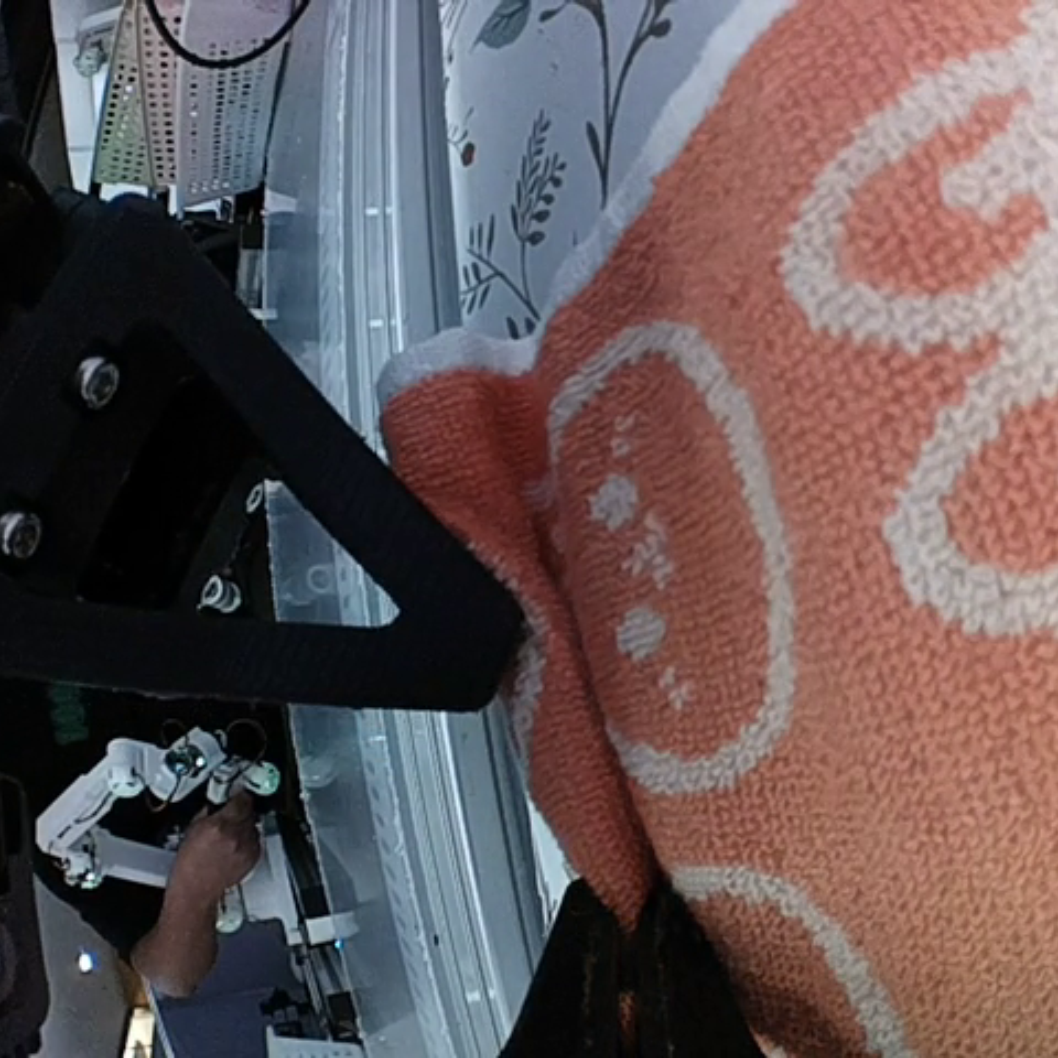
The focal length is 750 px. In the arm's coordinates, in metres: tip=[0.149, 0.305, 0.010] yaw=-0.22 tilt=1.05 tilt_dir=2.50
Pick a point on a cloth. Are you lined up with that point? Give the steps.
Cloth: at (889, 479)
Spot straight below the gripper: (631, 908)
Offset right in the image ≈ 0.043 m
Offset up in the image ≈ 0.058 m
Image right, in the arm's axes = (cos(yaw), sin(yaw)) = (cos(-0.22), sin(-0.22)) = (0.976, -0.218)
Image up, in the arm's axes = (-sin(yaw), cos(yaw)) = (0.218, 0.976)
Move = offset right × image right + offset up × image up = 0.043 × (0.976, -0.218) + 0.058 × (0.218, 0.976) = (0.055, 0.047) m
New position = tip + move = (0.149, 0.305) + (0.055, 0.047) = (0.204, 0.352) m
Distance to move = √(0.055² + 0.047²) = 0.072 m
Lined up (within 0.02 m)? 0.072 ≥ 0.02, so no
